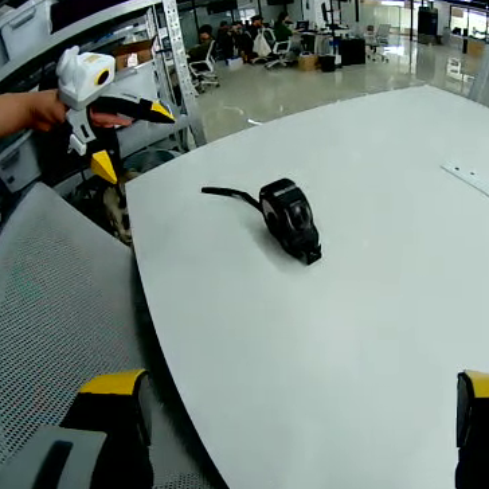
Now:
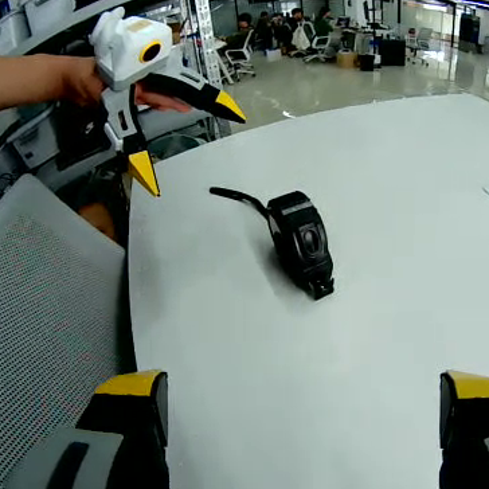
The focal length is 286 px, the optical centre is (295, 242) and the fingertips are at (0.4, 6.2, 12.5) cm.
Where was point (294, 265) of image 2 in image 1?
[287, 237]
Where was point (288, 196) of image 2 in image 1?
[276, 183]
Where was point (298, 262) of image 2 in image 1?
[291, 234]
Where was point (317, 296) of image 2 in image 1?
[308, 261]
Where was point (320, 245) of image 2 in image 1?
[307, 218]
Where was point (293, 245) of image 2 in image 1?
[286, 220]
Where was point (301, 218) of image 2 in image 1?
[291, 197]
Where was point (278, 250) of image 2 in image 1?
[271, 230]
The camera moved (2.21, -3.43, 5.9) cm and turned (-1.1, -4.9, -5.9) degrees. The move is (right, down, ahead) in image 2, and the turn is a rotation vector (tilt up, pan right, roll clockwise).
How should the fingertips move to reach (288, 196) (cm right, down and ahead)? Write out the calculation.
Same point in image 1: (276, 183)
Lens distortion: small
With the camera's turn undone = (276, 183) rotated by (1.1, 4.9, 5.9) degrees = (307, 177)
Disparity in x = 307 − 288 = 19 px
Pixels from centre = 307 − 295 = 12 px
Depth = (focal length × move right − pixels from centre × move ahead) / disparity = (286 × 2.21 − 12 × 5.9) / 19 = (632.06 − 70.8) / 19 = 561.26 / 19 = 29.5 cm
Right of the camera = (x − centre x) × depth / focal length = (288 − 295) × 29.5 / 286 = -0.7 cm
Down from the camera = (y − centre y) × depth / focal length = (196 − 242) × 29.5 / 286 = -4.7 cm
From the fingertips = (right, down, depth) − fingertips = (-0.7, -4.7, 29.5) − (0.4, 6.2, 12.5) = (-1.1, -10.9, 17.0) cm
Between the fingers? no
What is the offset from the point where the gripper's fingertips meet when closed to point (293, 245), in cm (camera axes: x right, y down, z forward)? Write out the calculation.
Same point in image 1: (286, 220)
Lens distortion: small
With the camera's turn undone = (286, 220) rotated by (1.1, 4.9, 5.9) degrees = (313, 215)
Disparity in y = 215 − 245 = -30 px
Pixels from centre = 215 − 242 = -27 px
Depth = (focal length × move down − pixels from centre × move ahead) / disparity = (286 × (-3.43) − (-27) × 5.9) / (-30) = (-980.98 − (-159.3)) / (-30) = -821.68 / (-30) = 27.4 cm
Right of the camera = (x − centre x) × depth / focal length = (293 − 295) × 27.4 / 286 = -0.2 cm
Down from the camera = (y − centre y) × depth / focal length = (245 − 242) × 27.4 / 286 = 0.3 cm
From the fingertips = (right, down, depth) − fingertips = (-0.2, 0.3, 27.4) − (0.4, 6.2, 12.5) = (-0.6, -5.9, 14.9) cm
Between the fingers? no
